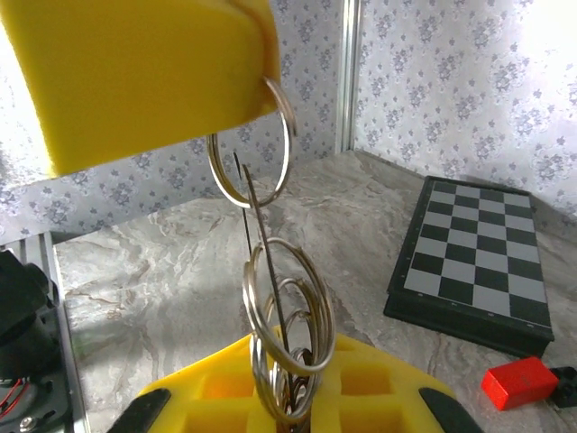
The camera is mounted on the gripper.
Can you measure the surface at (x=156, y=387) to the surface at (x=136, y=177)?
About 70.5 centimeters apart.
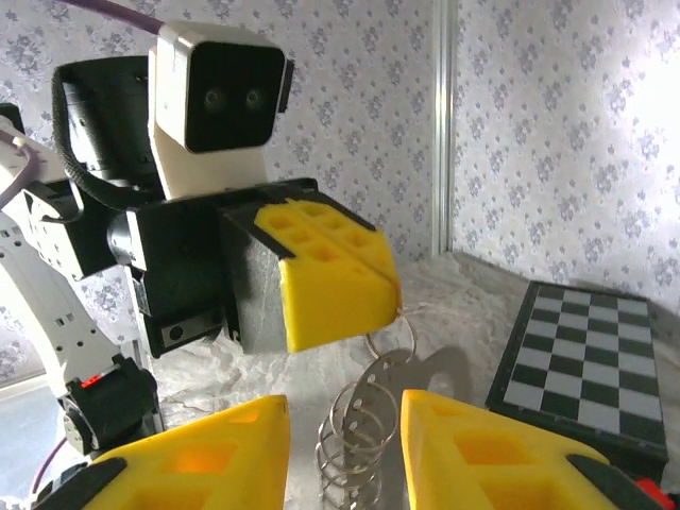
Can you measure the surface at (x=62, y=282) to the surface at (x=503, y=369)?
About 54.0 centimeters apart.
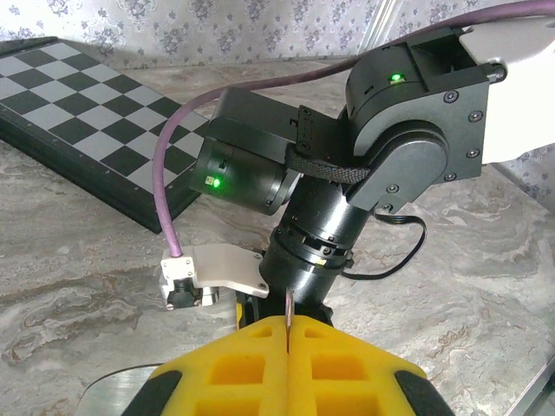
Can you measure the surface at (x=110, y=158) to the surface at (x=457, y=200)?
About 53.2 centimeters apart.
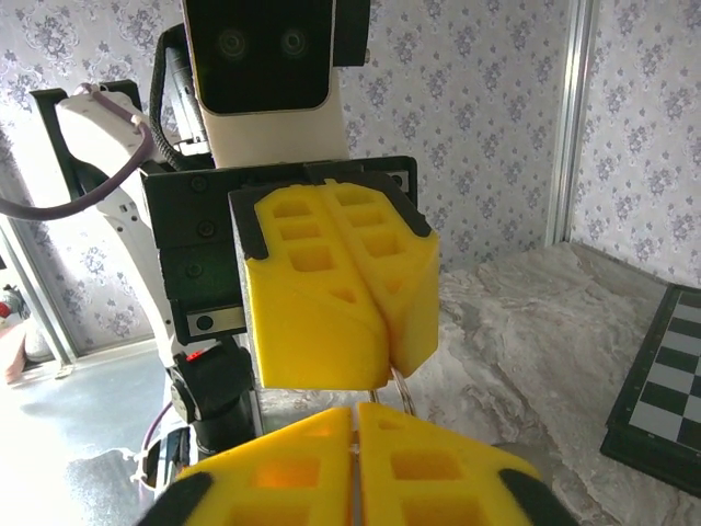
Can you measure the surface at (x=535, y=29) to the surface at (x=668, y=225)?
About 42.8 centimeters apart.
